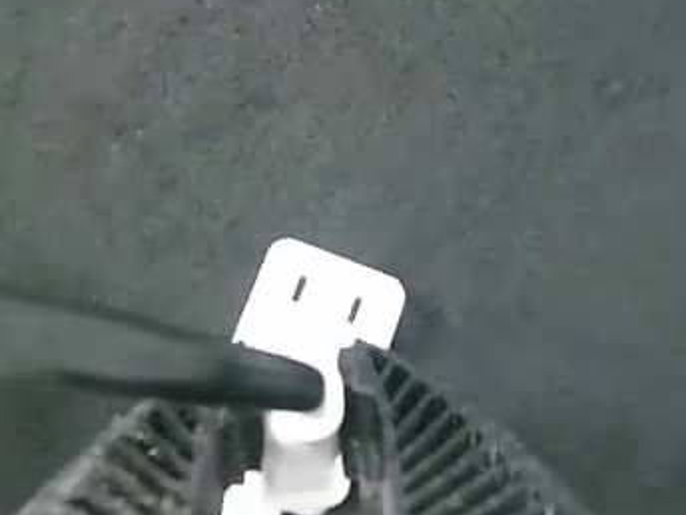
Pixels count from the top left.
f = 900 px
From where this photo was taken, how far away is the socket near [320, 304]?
7.2 in
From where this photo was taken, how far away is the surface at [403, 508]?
3.9 in
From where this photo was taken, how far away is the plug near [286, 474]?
4.8 in
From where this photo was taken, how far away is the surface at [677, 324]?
7.9 in
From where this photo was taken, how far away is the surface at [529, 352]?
7.8 in
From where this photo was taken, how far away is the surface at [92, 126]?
8.4 in
